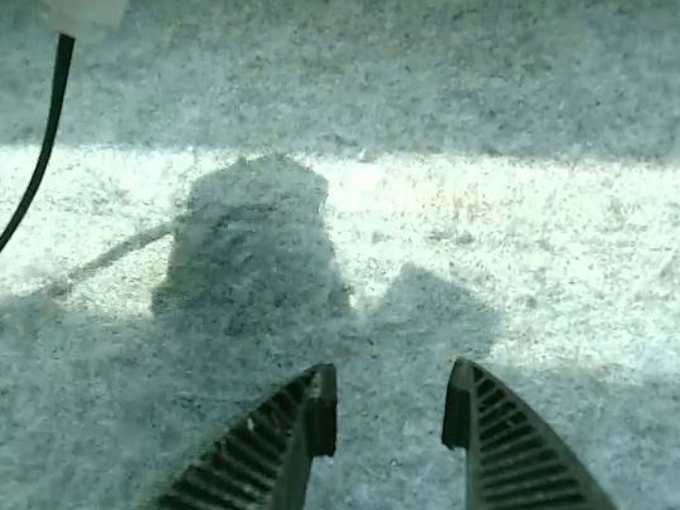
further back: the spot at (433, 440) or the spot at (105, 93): the spot at (105, 93)
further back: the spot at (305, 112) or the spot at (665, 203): the spot at (305, 112)
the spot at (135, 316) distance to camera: 203 mm
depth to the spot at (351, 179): 210 mm
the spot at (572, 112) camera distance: 203 mm
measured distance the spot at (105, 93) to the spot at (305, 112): 92 mm
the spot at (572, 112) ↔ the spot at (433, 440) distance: 126 mm
